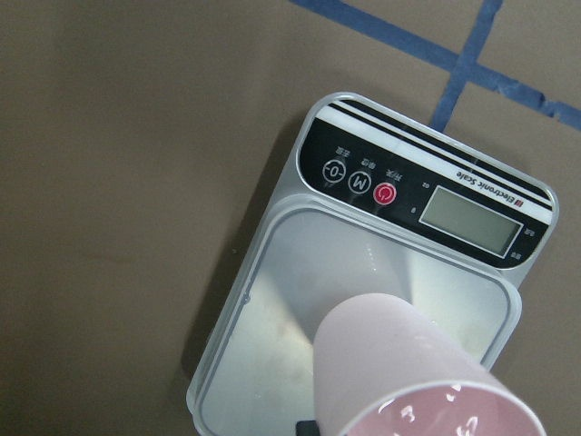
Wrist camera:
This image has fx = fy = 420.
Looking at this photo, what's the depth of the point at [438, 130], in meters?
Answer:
approx. 0.231 meters
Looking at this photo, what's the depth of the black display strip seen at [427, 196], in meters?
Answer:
approx. 0.220 meters
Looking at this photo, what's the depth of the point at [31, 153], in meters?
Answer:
approx. 0.223 meters
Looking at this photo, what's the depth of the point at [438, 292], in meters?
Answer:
approx. 0.221 meters
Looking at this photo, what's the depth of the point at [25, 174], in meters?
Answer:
approx. 0.226 meters
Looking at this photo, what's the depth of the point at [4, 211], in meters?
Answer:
approx. 0.230 meters
